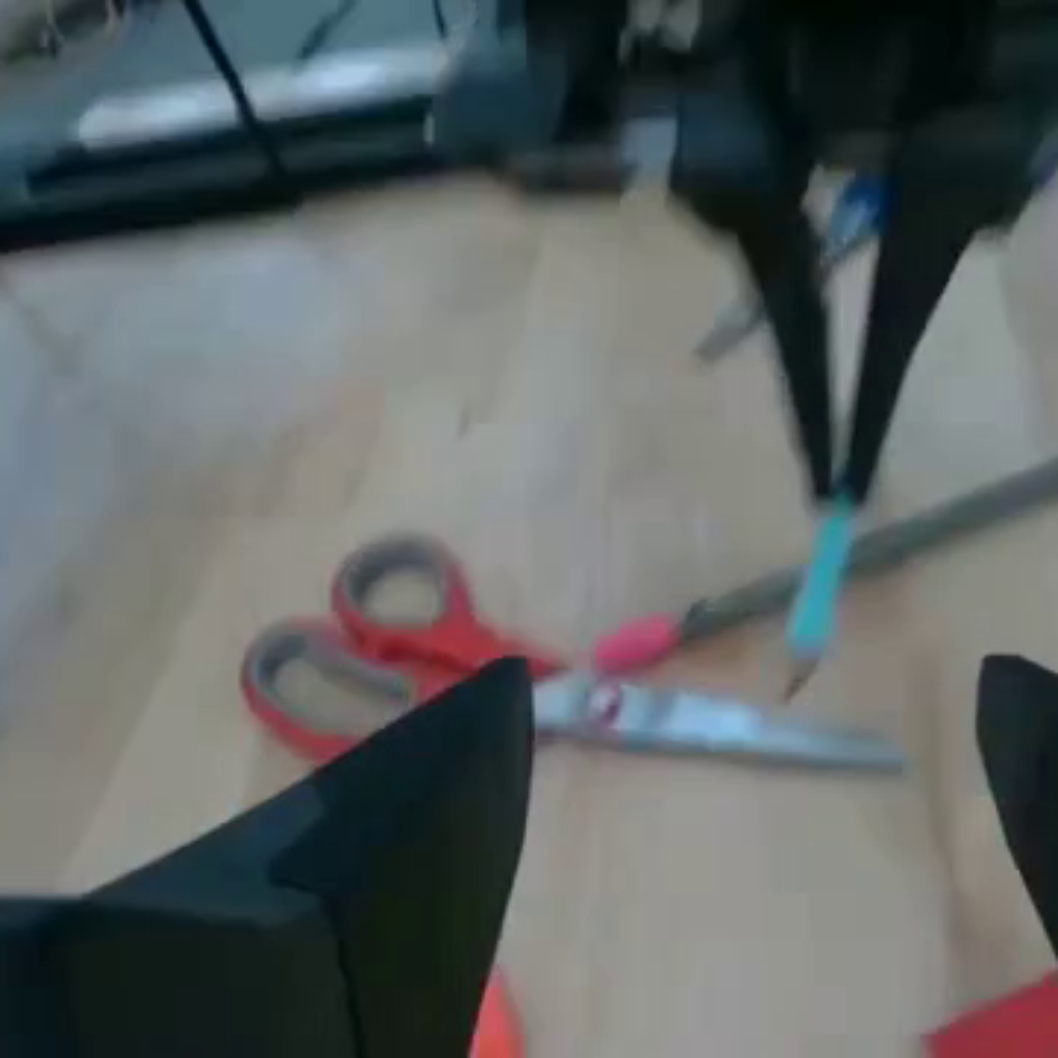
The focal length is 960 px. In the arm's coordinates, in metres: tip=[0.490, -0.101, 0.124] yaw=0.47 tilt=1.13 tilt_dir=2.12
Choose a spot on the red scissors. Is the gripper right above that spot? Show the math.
Red scissors: at (404, 659)
Spot straight below the gripper: (824, 1041)
Gap right in the picture ≈ -0.112 m
Gap up in the picture ≈ 0.108 m
Picture right, in the arm's axes = (cos(yaw), sin(yaw)) = (cos(0.47), sin(0.47)) = (0.892, 0.453)
Picture up, in the arm's axes = (-sin(yaw), cos(yaw)) = (-0.453, 0.892)
Move = gap right × picture right + gap up × picture up = -0.112 × (0.892, 0.453) + 0.108 × (-0.453, 0.892) = (-0.149, 0.046) m
Target = tip + move = (0.490, -0.101) + (-0.149, 0.046) = (0.341, -0.055) m
Length of the move = √((-0.149)² + 0.046²) = 0.156 m
Lined up (within 0.02 m)? 0.156 ≥ 0.02, so no
